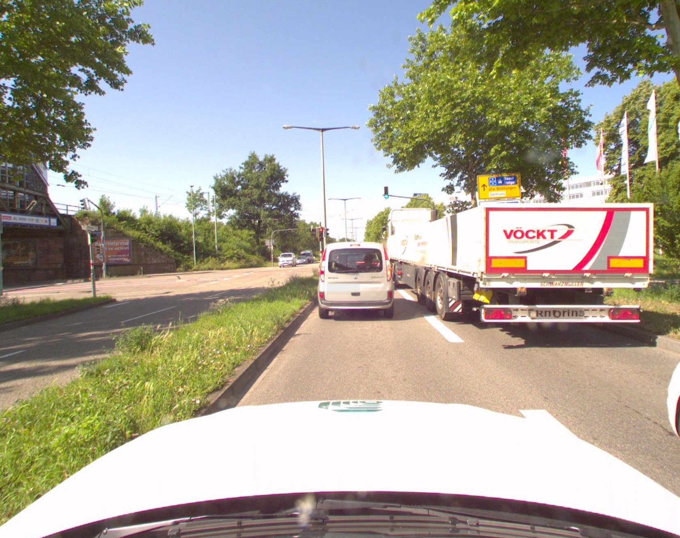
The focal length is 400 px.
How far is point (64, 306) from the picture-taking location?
13.7 meters

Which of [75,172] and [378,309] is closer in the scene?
[378,309]

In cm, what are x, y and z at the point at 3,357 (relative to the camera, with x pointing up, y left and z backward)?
(-152, 592, -715)

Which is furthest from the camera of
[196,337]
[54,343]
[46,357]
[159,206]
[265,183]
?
[159,206]

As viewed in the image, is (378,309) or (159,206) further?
(159,206)

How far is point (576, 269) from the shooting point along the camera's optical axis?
6.21m

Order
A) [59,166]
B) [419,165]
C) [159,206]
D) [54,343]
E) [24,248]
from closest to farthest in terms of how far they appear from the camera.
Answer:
[54,343]
[59,166]
[419,165]
[24,248]
[159,206]

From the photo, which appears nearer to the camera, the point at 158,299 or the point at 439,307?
the point at 439,307

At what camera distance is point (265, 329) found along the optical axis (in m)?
6.70

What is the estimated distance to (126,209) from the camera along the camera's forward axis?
47.3 metres

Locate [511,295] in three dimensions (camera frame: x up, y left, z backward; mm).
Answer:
(-589, -3877, -8881)

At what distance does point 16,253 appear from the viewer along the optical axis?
38608 mm

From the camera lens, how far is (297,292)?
39.8 feet

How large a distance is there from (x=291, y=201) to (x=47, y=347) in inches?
2822

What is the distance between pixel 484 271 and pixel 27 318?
12.6 m

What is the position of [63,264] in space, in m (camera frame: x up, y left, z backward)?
(0.55, 28.17, -40.76)

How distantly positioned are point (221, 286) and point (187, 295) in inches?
182

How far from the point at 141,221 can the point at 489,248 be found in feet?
162

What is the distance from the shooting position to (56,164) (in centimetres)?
1496

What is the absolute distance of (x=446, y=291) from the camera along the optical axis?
8279 millimetres

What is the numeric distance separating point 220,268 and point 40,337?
41.6 meters

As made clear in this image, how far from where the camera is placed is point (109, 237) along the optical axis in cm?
4282

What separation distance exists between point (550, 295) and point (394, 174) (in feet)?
46.9
